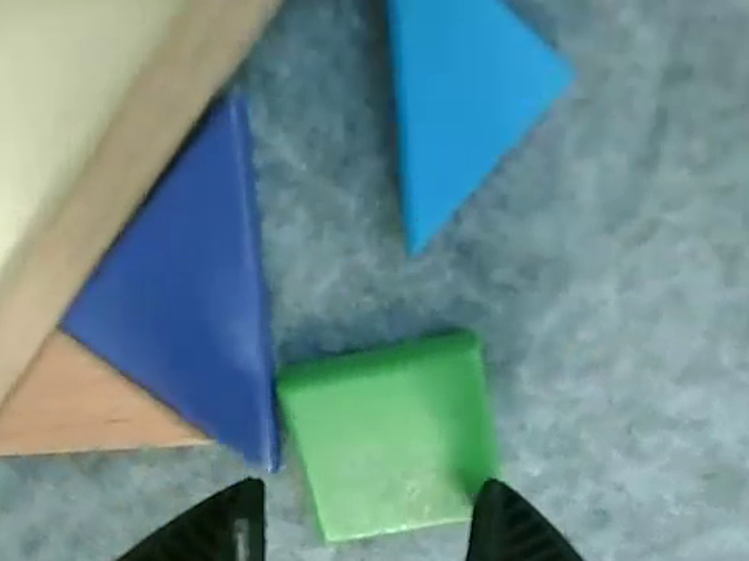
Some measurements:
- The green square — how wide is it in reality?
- 3.4 centimetres
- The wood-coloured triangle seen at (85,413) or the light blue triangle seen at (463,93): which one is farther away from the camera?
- the wood-coloured triangle
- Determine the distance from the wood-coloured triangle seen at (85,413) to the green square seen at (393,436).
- 5.5 centimetres
